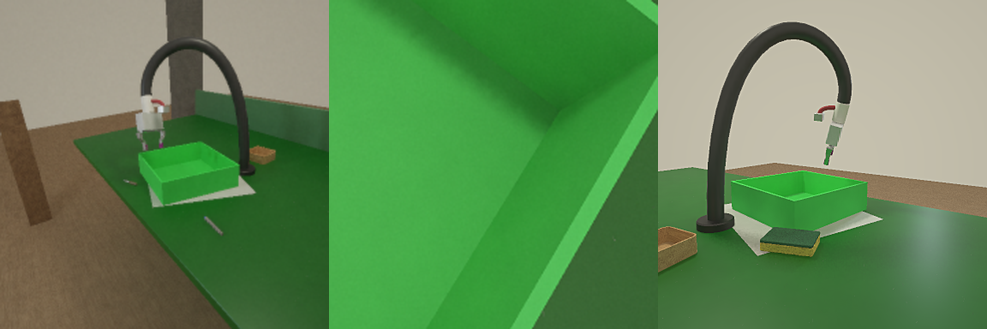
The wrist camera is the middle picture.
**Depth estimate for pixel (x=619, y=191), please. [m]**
Around 0.321 metres

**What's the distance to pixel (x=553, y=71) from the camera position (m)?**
Around 0.289 metres

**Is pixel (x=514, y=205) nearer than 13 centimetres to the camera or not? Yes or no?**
No

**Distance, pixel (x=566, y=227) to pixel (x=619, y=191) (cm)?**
Around 11.5 centimetres

